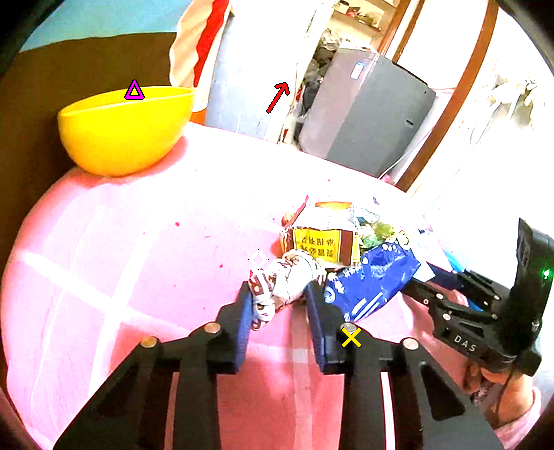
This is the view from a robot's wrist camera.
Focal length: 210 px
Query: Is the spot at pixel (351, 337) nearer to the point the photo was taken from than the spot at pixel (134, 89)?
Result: Yes.
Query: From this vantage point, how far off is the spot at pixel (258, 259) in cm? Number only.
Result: 14.8
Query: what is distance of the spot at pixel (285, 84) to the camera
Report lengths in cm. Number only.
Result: 50.9
